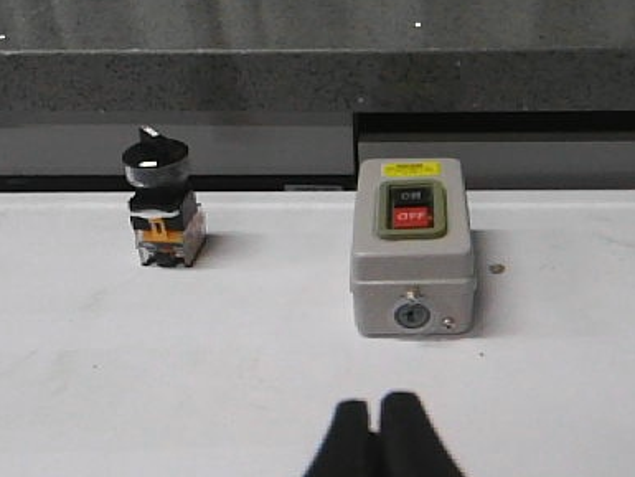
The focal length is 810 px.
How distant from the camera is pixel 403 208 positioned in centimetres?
39.2

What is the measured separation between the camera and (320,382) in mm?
368

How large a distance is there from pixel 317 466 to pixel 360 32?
430 mm

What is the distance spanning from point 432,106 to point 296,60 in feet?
0.275

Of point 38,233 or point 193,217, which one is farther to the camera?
point 38,233

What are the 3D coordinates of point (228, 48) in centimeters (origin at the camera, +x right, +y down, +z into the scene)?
(-5.1, -11.0, 47.8)

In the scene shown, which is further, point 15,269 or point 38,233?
point 38,233

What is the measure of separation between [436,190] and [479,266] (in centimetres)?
5.7

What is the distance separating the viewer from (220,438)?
1.128 ft

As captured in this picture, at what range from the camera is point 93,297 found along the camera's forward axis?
43.9 centimetres

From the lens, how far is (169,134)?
0.519 metres

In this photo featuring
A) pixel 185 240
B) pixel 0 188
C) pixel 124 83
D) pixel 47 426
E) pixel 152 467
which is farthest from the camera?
pixel 0 188

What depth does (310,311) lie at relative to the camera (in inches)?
16.30

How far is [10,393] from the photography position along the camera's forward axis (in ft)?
1.243

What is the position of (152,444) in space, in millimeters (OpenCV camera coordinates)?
(-68, 85, 344)

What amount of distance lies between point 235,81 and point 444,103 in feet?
0.405

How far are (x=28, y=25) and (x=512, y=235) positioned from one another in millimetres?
333

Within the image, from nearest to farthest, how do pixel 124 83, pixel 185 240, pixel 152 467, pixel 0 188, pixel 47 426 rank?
pixel 152 467
pixel 47 426
pixel 185 240
pixel 124 83
pixel 0 188

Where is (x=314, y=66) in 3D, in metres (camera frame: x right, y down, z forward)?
(-0.002, -0.099, 0.471)

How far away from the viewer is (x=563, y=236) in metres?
0.454

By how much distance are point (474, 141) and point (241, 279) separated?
170 mm

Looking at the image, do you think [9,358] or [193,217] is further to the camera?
[193,217]

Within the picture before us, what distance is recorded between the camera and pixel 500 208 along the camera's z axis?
486 millimetres
